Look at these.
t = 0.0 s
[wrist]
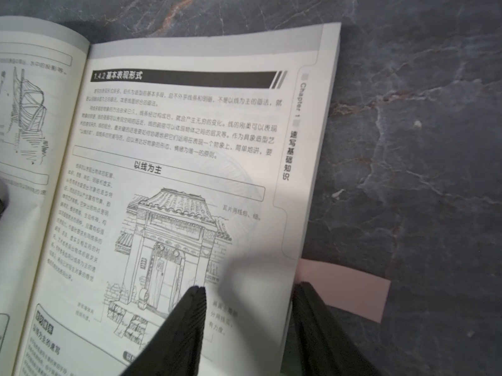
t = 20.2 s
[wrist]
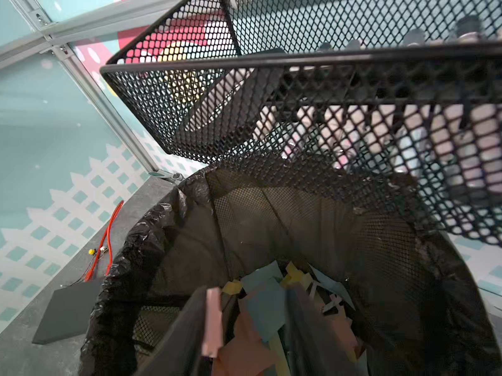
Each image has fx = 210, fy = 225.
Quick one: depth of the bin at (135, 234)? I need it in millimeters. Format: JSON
{"result_mm": 211}
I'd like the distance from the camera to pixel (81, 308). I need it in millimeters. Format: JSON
{"result_mm": 466}
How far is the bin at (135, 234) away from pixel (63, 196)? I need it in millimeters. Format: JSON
{"result_mm": 557}
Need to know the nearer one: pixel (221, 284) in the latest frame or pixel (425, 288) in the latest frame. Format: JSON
{"result": "pixel (425, 288) in the latest frame"}
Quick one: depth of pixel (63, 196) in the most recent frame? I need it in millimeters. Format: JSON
{"result_mm": 585}
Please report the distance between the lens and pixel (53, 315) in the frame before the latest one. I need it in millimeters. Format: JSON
{"result_mm": 143}
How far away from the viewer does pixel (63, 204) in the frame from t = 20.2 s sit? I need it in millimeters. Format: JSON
{"result_mm": 592}
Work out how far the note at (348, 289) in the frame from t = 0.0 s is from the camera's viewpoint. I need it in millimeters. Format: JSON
{"result_mm": 104}
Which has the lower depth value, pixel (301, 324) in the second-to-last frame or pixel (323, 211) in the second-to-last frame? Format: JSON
{"result": "pixel (301, 324) in the second-to-last frame"}
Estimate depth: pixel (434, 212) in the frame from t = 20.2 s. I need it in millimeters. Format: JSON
{"result_mm": 97}
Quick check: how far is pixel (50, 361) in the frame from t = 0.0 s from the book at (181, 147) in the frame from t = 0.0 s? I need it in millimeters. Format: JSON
{"result_mm": 159}
